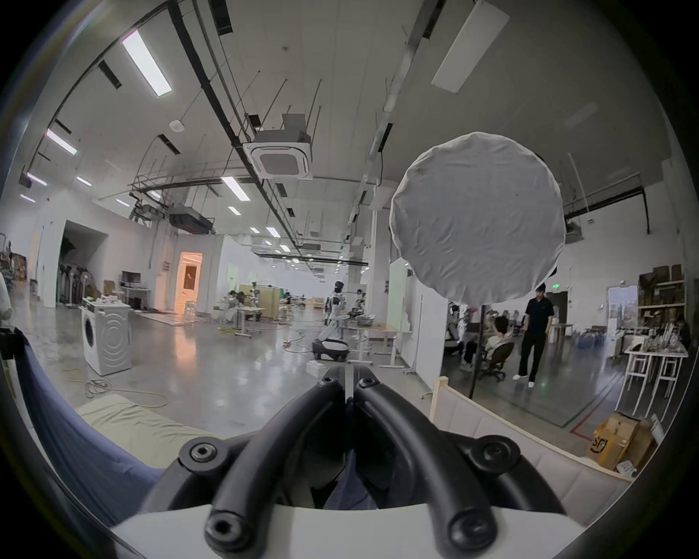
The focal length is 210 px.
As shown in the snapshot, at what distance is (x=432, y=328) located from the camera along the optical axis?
2.758m

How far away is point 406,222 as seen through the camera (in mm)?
923

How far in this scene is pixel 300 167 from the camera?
299.7 cm

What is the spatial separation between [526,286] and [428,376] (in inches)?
91.44

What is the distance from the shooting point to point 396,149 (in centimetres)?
460.7

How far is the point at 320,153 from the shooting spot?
200.07 inches

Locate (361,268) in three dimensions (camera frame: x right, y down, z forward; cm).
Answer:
(41.6, -40.4, 741.1)

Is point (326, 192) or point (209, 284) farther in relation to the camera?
point (326, 192)

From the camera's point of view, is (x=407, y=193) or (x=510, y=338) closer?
(x=407, y=193)

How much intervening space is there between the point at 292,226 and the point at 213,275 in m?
3.503

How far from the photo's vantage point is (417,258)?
1.008 m

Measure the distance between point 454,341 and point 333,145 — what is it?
5874mm

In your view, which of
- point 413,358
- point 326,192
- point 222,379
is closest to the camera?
point 222,379

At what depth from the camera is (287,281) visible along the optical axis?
282.58 inches

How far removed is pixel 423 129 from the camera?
3.764 m

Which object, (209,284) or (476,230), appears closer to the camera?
(476,230)

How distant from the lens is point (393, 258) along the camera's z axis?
239.62 inches

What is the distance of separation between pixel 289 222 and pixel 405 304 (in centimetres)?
581.1

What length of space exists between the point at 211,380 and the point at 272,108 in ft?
17.654

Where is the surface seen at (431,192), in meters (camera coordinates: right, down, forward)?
(0.343, -0.367, 0.778)

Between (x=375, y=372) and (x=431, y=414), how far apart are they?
8.617ft

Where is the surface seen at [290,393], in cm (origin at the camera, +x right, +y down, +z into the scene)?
(-73.2, 141.8, 224.8)

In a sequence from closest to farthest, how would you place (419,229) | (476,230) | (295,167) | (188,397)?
(476,230)
(419,229)
(188,397)
(295,167)
